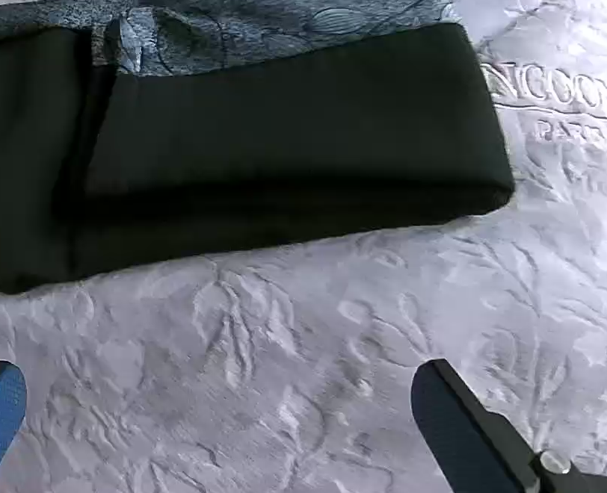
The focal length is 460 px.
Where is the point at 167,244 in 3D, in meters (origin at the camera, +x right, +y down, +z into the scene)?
(-0.075, -0.001, 0.249)

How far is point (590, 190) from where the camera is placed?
0.842ft

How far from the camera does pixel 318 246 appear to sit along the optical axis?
0.829ft

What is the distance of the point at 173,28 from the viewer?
0.260m

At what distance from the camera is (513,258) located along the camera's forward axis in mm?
237

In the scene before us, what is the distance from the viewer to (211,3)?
261mm

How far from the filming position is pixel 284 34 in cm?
25.7

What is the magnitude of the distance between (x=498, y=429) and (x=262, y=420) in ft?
0.534

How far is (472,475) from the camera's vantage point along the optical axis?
84 mm

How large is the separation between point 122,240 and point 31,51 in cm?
16.7

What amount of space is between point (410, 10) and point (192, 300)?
219 mm

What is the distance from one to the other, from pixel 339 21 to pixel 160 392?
0.775 feet

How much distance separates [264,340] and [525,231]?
0.527ft

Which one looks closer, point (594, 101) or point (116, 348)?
point (116, 348)

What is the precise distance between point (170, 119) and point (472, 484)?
0.731 feet

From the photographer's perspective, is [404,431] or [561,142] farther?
[561,142]

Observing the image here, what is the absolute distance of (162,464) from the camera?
0.222 m

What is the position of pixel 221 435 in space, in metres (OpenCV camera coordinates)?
(-0.040, 0.099, 0.225)

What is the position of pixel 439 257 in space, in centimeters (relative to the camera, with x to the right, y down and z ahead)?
(7.4, 0.6, 24.1)

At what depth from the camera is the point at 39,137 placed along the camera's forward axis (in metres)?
0.255

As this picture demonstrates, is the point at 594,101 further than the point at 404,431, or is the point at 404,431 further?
the point at 594,101
